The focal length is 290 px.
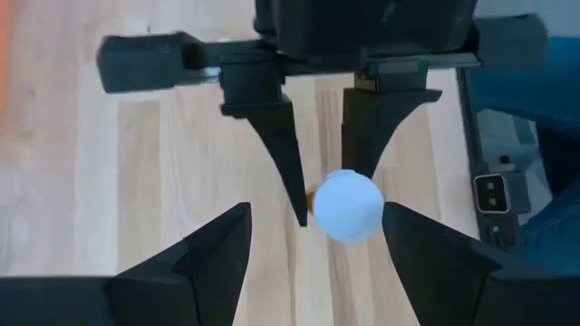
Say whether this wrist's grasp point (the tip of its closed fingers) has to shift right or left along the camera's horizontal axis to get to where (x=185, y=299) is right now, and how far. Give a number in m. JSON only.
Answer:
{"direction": "left", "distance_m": 0.031}

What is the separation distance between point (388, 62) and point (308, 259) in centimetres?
25.3

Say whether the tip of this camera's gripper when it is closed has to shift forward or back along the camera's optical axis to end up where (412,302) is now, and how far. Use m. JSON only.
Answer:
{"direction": "back", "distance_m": 0.023}

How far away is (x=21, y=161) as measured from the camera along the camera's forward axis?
327mm

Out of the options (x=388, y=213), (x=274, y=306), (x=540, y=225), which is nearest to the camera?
(x=388, y=213)

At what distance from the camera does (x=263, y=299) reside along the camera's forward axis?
32.3 centimetres

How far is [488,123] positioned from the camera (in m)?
1.228

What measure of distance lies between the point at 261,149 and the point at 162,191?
12.2 cm

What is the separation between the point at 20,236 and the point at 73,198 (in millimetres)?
66

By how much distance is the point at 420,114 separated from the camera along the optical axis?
36.5cm

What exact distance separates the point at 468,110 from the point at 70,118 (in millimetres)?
482

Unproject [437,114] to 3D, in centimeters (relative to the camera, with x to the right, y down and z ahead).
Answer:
(18.2, -6.4, 36.7)

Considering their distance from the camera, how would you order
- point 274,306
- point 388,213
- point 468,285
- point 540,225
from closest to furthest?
point 468,285, point 388,213, point 274,306, point 540,225

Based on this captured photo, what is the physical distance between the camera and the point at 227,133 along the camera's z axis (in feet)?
1.135

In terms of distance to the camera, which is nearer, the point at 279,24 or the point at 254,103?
the point at 279,24

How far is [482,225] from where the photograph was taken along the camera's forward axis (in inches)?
13.64

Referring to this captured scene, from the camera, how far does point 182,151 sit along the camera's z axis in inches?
13.38

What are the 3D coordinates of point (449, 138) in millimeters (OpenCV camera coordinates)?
(196, -34, 363)

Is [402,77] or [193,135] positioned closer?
[402,77]

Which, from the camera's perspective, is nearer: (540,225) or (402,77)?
(402,77)

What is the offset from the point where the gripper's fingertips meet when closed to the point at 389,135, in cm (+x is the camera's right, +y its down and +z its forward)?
(3.7, -3.4, 3.2)

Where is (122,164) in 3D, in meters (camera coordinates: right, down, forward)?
(-0.194, -0.002, 0.334)

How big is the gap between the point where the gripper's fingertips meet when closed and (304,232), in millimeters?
233

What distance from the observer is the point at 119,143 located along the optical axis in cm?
33.6

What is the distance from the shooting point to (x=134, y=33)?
0.356m

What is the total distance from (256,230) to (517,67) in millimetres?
275

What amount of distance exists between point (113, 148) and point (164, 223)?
10.6 centimetres
